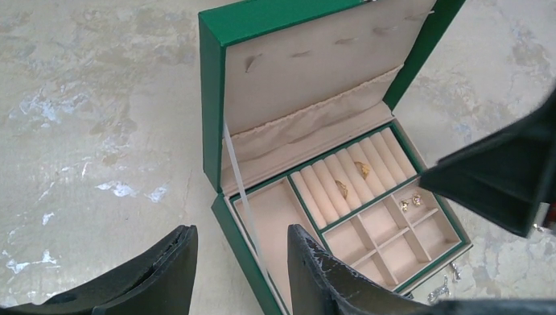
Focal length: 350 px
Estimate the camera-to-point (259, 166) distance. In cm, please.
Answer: Point (259, 166) sits about 33.8 cm away.
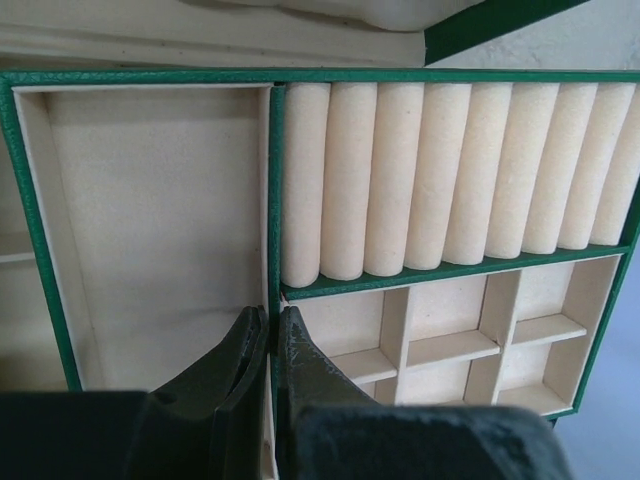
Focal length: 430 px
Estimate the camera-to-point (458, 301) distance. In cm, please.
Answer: Point (458, 301) sits about 18.4 cm away.
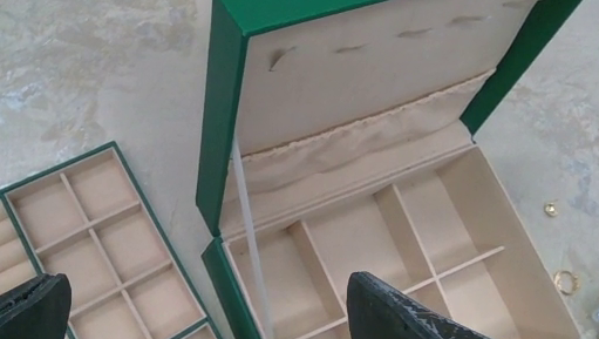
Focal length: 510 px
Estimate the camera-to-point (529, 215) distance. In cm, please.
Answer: Point (529, 215) sits about 48.8 cm away.
